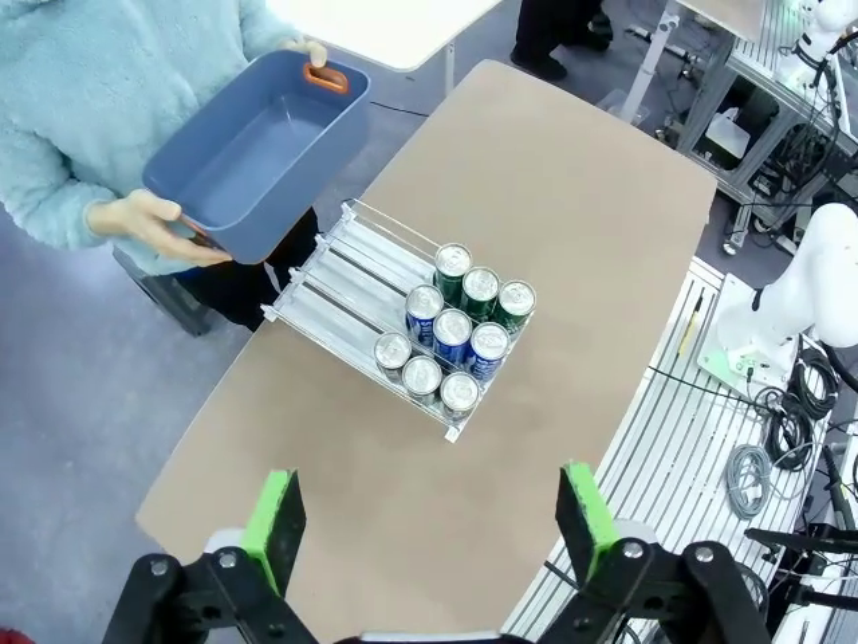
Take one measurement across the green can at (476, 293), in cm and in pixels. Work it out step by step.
Physical size ≈ 4.6 cm
Endpoints: (463, 293), (496, 295)
Size in the image = √((496 − 463)² + (295 − 293)²) = 33 px
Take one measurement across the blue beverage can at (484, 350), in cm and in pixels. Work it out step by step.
Physical size ≈ 4.4 cm
Endpoints: (471, 344), (501, 359)
Size in the image = √((501 − 471)² + (359 − 344)²) = 34 px
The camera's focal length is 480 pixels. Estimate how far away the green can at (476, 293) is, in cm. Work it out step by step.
Distance from the camera = focal length × physical size ÷ size in the image = 480 × 4.6 ÷ 33 = 66.9 cm
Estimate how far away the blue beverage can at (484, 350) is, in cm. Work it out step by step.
Distance from the camera = focal length × physical size ÷ size in the image = 480 × 4.4 ÷ 34 = 62.1 cm
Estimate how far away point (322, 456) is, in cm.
72.1
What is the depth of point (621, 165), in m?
0.896
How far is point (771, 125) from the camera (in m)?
1.422
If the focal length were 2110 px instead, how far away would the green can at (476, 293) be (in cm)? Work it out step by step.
Distance from the camera = focal length × physical size ÷ size in the image = 2110 × 4.6 ÷ 33 = 294.1 cm
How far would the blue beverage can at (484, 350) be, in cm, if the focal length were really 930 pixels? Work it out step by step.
Distance from the camera = focal length × physical size ÷ size in the image = 930 × 4.4 ÷ 34 = 120.4 cm
